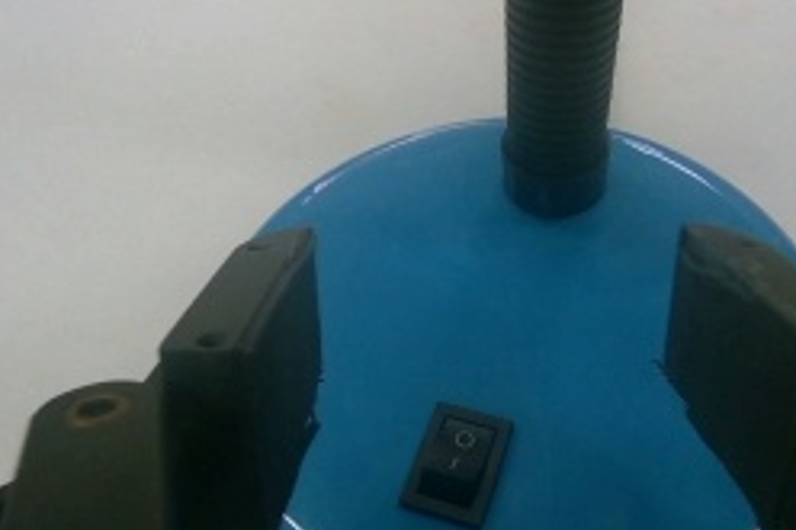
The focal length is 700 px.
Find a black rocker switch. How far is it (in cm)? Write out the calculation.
Position in the image: (454, 477)
Edges: (440, 516), (472, 412)
Span in the image = sqrt((472 - 440)**2 + (516 - 412)**2) = 109 px
True span ~ 2.0 cm
Depth = focal length * true span / span in the image = 700 * 2.0 / 109 = 12.8 cm
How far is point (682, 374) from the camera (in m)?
0.102
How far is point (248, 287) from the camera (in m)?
0.086
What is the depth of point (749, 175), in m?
0.196
